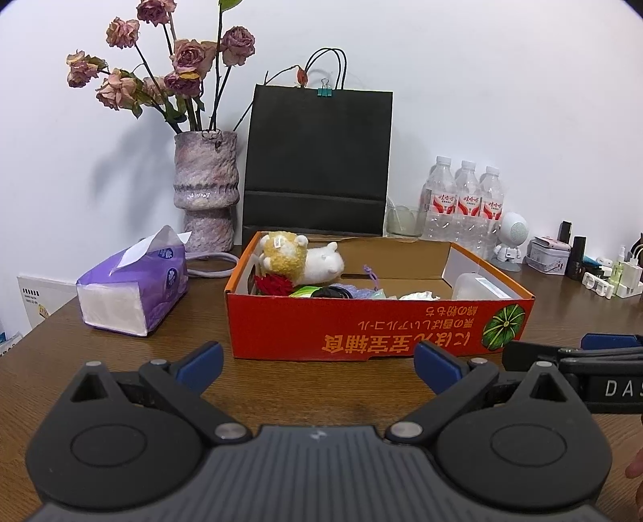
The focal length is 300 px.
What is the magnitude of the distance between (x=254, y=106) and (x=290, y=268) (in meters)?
0.31

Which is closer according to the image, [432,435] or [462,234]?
[432,435]

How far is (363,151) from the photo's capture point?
0.49 metres

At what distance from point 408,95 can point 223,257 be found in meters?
0.50

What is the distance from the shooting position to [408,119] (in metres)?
0.56

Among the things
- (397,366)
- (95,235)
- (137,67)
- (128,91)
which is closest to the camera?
(397,366)

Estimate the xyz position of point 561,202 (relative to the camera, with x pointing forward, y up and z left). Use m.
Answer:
(0.611, 0.186, -0.660)

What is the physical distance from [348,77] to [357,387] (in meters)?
0.58

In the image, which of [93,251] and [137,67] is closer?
[137,67]

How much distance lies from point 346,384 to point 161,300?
0.22 meters

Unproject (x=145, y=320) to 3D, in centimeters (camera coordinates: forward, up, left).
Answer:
(27.8, -5.3, 18.5)

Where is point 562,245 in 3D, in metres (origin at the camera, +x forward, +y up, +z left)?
(0.583, 0.062, -0.621)

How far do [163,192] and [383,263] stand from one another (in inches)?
20.24

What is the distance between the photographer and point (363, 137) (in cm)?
48.0

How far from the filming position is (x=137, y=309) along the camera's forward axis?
10.69 inches

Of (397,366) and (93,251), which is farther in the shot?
(93,251)

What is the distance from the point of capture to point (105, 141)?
22.44 inches

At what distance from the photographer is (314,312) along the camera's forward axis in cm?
25.5

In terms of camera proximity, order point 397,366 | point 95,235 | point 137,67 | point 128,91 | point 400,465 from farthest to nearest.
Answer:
1. point 95,235
2. point 137,67
3. point 128,91
4. point 397,366
5. point 400,465

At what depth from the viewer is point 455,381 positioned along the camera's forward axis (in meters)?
0.10

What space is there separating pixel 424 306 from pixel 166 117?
0.51 metres

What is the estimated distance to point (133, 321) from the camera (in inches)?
10.90

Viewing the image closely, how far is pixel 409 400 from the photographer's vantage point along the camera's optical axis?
0.23 metres
